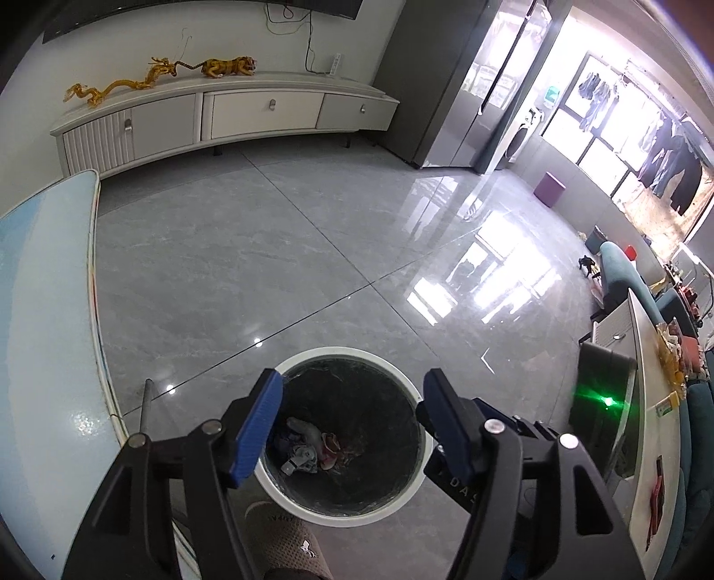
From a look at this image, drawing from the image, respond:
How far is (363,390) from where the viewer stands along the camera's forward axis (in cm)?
42.4

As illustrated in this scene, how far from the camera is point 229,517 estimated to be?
0.142 feet

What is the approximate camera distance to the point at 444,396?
3.68 inches

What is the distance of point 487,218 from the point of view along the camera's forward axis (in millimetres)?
1548

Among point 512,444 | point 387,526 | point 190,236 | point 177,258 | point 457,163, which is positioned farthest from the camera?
point 457,163

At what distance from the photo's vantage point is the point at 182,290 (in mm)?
645

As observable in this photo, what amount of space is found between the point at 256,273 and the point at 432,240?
76.2 cm

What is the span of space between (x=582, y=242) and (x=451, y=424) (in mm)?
3875

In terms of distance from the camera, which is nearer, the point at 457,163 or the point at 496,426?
the point at 496,426

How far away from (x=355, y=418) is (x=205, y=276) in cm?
55.7

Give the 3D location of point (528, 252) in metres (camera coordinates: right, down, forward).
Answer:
(1.125, -0.310, 1.486)

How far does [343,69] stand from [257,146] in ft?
2.534

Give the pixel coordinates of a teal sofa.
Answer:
[618,268]

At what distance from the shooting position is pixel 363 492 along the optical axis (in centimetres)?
36.2

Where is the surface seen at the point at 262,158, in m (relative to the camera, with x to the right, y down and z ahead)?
(-0.445, -0.696, 1.160)

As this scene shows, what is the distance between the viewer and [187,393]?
0.504m

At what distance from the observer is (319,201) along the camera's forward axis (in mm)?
1061

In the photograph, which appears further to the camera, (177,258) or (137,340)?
(177,258)
